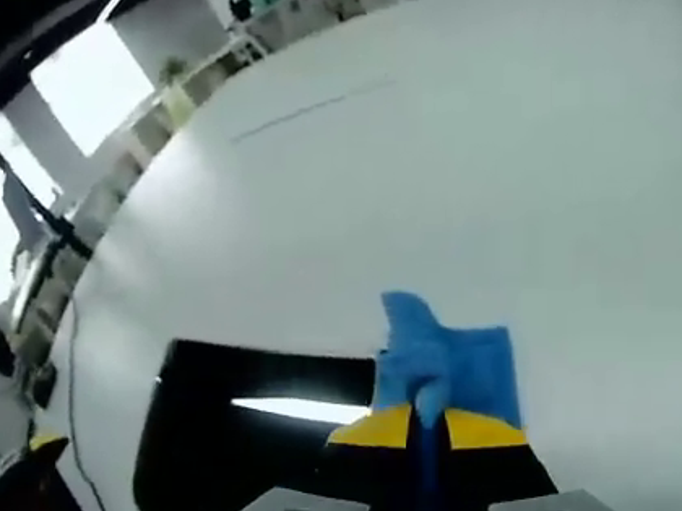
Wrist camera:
From this vantage point, how far off is the surface at (358, 411)? Roughly is fine.
Answer:
159 mm.
Which one is closer up, the surface at (535, 318) or the blue cleaning cloth at pixel (445, 365)?
Answer:
The blue cleaning cloth at pixel (445, 365).
Is the gap between the camera and the surface at (418, 49) smaller than 750 mm? (Y/N)
Answer:
Y.
What depth would a depth sensor at the camera report for the surface at (288, 17)? Roughly is fine.
Answer:
1591 mm.
What distance separates the blue cleaning cloth at pixel (445, 365) from the surface at (535, 318)? Roughly is fine.
Answer:
73 mm.
Where along the depth axis is the surface at (306, 302), counting from the camera? Roughly is fine.
Answer:
229 mm.
I need to know which of the surface at (635, 323) and the surface at (265, 255) is farther from the camera.
Answer:
The surface at (265, 255).
How far apart, point to point, are the surface at (288, 17) and the surface at (265, 255)? Roughly is fine.
Answer:
1894 mm.
